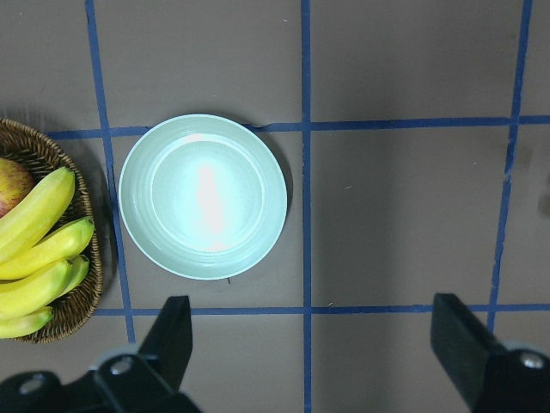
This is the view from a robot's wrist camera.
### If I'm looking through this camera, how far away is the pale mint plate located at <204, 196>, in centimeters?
The pale mint plate located at <204, 196> sits about 48.4 cm away.

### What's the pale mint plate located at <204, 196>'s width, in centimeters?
Maybe 19.5 cm.

